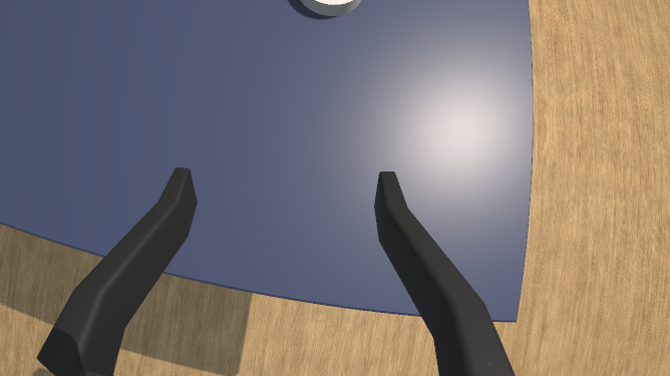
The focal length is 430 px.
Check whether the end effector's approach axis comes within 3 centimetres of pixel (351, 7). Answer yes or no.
no
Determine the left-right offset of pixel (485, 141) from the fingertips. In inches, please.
right: 6.2 inches
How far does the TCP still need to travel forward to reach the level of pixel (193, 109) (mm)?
approx. 169 millimetres
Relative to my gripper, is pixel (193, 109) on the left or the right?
left
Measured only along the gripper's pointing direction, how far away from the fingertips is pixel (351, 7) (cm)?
approx. 24.4 centimetres
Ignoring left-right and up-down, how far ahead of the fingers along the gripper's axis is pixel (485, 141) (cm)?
approx. 16.1 centimetres
